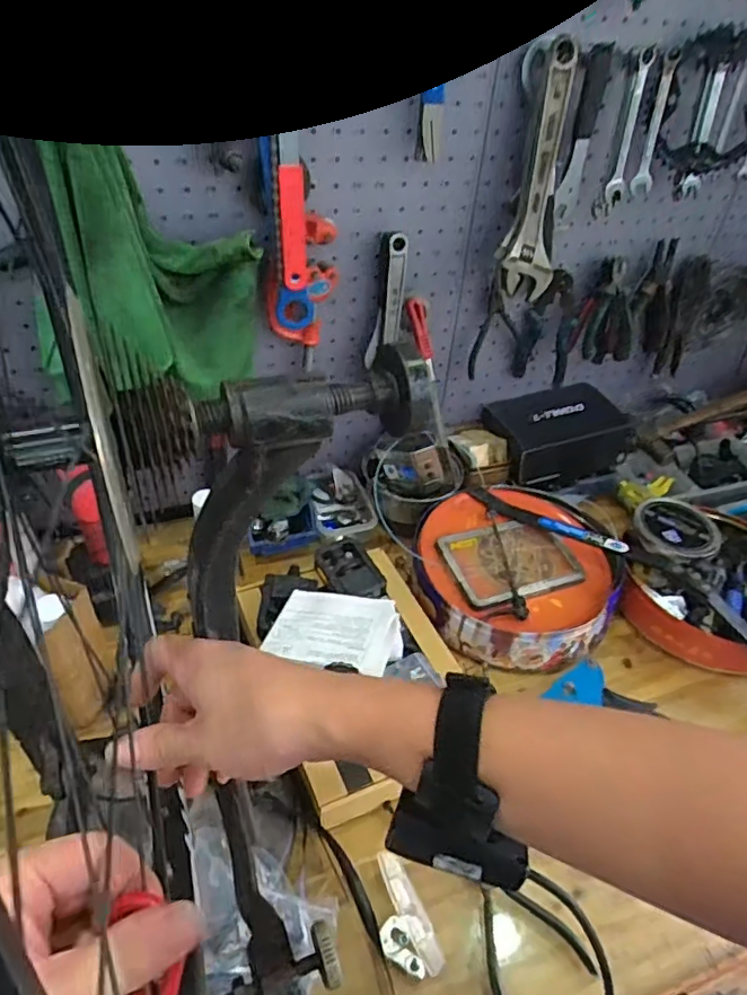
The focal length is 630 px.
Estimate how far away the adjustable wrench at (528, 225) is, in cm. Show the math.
Edges: (558, 36), (525, 299)
Real size parallel to the image plane ~ 33.1 cm
Size in pixels = sqrt((558 - 525)**2 + (299 - 36)**2) = 265 px
Distance = focal length * real size / size in pixels = 630 * 33.1 / 265 = 78.7 cm
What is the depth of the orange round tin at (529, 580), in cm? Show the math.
Edges: (415, 578), (621, 578)
Real size parallel to the image plane ~ 29.5 cm
Size in pixels = 621 - 415 = 206 px
Distance = focal length * real size / size in pixels = 630 * 29.5 / 206 = 90.2 cm
